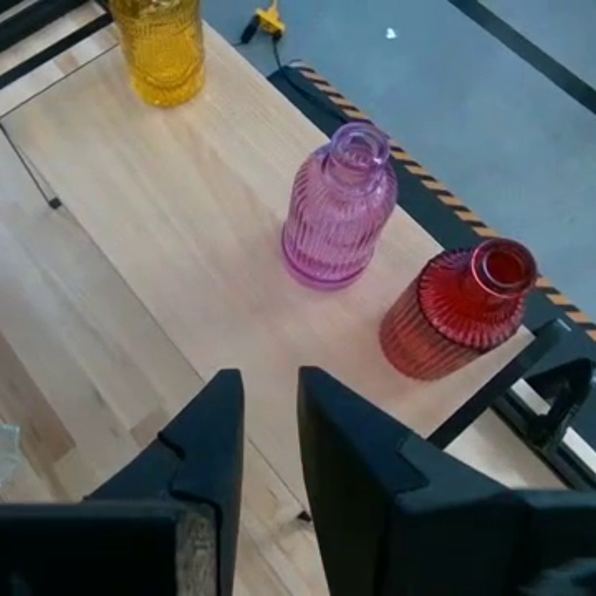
[request] What's the distance to the yellow vase at pixel 163,90 from the camera position in mm? Tell me briefly.
[reply] 423 mm.
[request] How wide does the hand have to open to take the ribbed red vase at pixel 457,313 in mm? Tell me briefly.
[reply] It's about 56 mm across.
